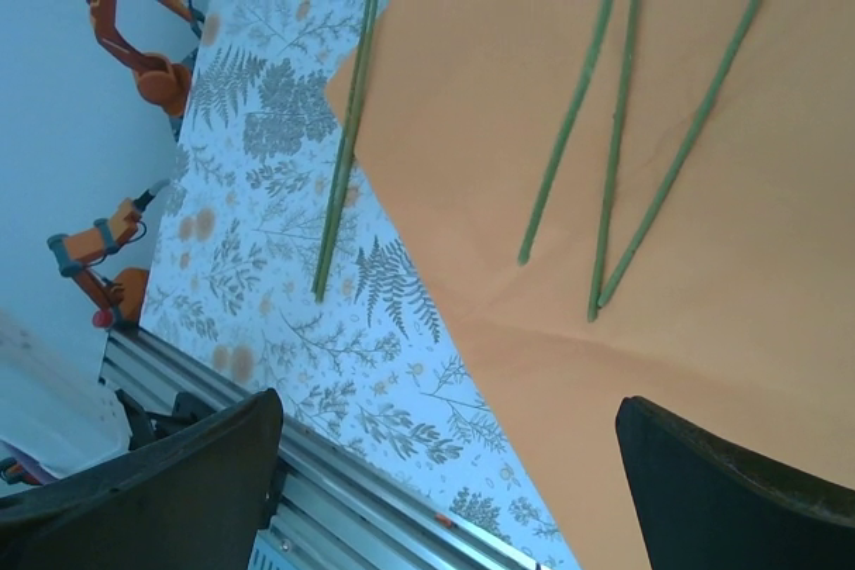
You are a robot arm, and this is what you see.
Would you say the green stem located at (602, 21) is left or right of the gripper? right
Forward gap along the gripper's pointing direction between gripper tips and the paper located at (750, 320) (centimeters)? 11.9 centimeters
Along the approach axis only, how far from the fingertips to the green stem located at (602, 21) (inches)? 12.3 inches
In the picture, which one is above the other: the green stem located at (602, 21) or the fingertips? the green stem located at (602, 21)
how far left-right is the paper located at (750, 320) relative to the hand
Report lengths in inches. right by 6.4 inches
